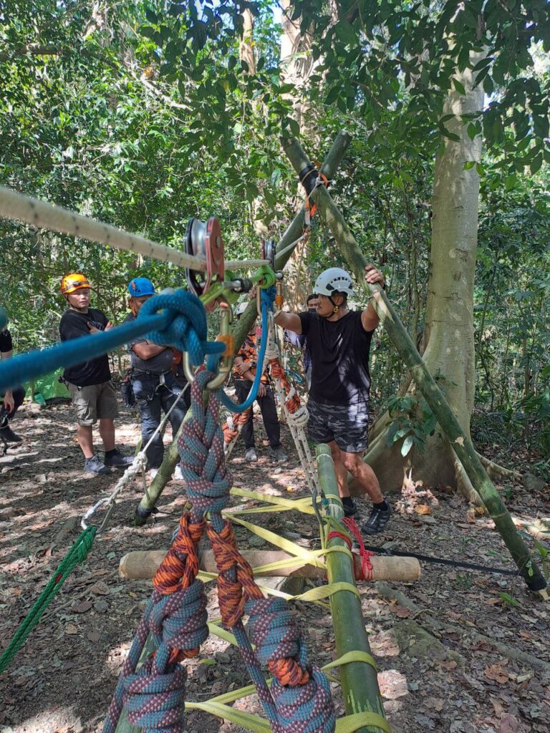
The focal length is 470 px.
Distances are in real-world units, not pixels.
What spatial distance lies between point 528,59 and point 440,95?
0.45 metres

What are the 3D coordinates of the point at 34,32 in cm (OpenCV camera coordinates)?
(-257, -356, 501)

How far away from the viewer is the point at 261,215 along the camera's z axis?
4.27 metres

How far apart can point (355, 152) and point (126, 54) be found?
5430mm

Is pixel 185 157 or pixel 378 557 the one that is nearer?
pixel 378 557

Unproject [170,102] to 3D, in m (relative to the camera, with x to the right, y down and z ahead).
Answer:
(-1.33, -3.36, 5.99)

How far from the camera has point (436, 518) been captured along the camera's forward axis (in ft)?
12.2

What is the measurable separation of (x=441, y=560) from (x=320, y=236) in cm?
396

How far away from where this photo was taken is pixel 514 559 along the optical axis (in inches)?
105

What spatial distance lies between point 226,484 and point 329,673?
3.64 feet

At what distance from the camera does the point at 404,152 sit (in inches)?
120

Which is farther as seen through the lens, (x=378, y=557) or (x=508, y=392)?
(x=508, y=392)

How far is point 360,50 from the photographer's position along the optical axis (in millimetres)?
2482

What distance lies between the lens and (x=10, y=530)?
331 cm

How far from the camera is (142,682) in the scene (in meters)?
0.78

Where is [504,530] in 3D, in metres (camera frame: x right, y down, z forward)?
(1.29, 0.92, 2.64)

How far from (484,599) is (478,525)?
101 centimetres

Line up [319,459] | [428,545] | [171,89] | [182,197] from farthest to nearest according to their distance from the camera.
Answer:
[182,197], [171,89], [428,545], [319,459]

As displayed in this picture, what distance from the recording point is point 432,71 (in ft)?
8.18

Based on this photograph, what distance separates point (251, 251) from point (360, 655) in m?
5.68

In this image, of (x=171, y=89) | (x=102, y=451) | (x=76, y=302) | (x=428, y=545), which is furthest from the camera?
(x=171, y=89)

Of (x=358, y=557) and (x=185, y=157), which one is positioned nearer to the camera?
(x=358, y=557)

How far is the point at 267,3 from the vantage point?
18.4 ft
